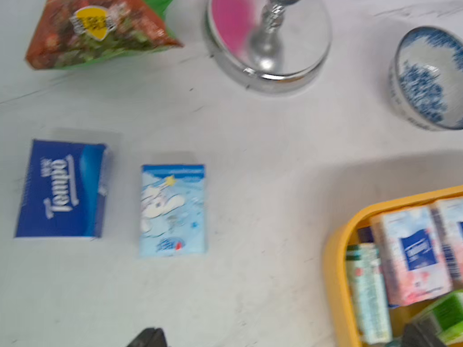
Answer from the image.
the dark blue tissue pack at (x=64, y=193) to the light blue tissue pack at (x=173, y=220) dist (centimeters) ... 8
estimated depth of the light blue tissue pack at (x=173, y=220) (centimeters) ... 25
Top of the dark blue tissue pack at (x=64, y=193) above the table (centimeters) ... 3
